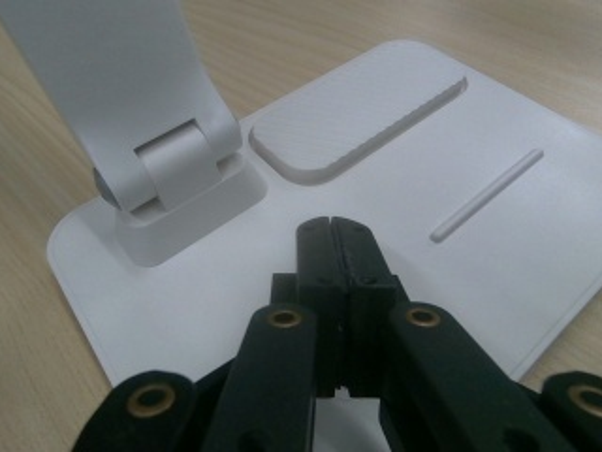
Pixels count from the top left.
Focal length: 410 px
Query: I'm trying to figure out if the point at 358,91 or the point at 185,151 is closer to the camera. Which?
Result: the point at 185,151
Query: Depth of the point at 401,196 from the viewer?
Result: 13.1 cm
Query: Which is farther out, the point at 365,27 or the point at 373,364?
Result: the point at 365,27
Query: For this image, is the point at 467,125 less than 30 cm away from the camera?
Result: yes
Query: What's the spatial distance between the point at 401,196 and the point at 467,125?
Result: 4.3 cm
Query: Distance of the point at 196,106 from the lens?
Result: 10.7 cm
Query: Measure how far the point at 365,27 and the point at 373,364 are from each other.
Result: 20.9 cm
